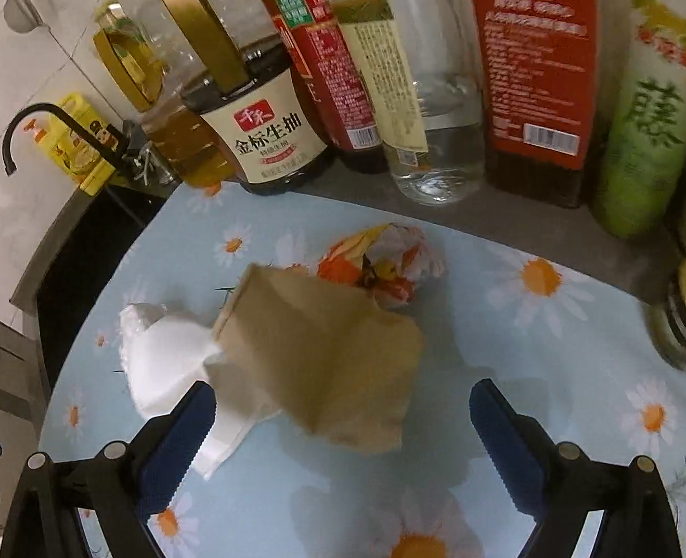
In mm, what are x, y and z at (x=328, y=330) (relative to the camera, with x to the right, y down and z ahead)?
(-5, 20, 123)

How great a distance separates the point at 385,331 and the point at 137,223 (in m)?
0.732

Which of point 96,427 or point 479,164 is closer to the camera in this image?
point 479,164

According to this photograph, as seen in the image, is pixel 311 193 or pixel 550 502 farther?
pixel 311 193

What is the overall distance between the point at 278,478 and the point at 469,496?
97mm

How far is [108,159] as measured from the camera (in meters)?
0.489

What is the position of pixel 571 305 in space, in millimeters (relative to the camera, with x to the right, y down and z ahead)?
(120, 12, 136)

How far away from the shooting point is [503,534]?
93 millimetres

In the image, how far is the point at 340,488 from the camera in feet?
0.427

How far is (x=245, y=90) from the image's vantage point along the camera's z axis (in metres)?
0.179

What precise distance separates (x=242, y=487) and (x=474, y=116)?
0.242 metres

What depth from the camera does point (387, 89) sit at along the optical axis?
133 millimetres

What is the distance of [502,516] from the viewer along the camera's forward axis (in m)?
0.099

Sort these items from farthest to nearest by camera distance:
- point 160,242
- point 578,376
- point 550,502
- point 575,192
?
1. point 160,242
2. point 575,192
3. point 578,376
4. point 550,502

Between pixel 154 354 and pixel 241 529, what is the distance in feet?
0.355

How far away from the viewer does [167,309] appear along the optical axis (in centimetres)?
23.8

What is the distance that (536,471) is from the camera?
0.190 ft
